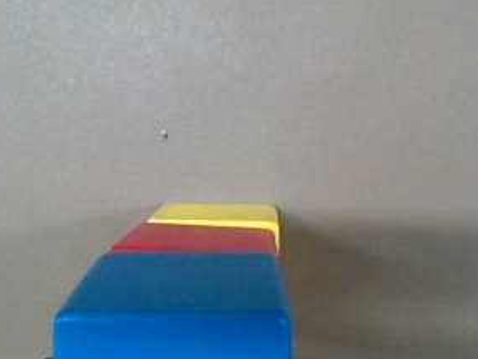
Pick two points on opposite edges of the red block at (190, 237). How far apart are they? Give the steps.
Actual size ≈ 4.8 cm
Endpoints: (123, 236), (274, 240)
Size in the image = √((274 − 123)² + (240 − 236)²) = 151 px
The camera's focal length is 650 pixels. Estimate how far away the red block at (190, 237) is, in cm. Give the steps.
Depth = focal length × actual size ÷ size in the image = 650 × 4.8 ÷ 151 = 20.7 cm
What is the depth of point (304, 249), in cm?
28.3
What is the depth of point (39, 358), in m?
0.293
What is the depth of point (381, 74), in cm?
27.6
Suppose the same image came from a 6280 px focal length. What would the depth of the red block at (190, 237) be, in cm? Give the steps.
Depth = focal length × actual size ÷ size in the image = 6280 × 4.8 ÷ 151 = 199.6 cm
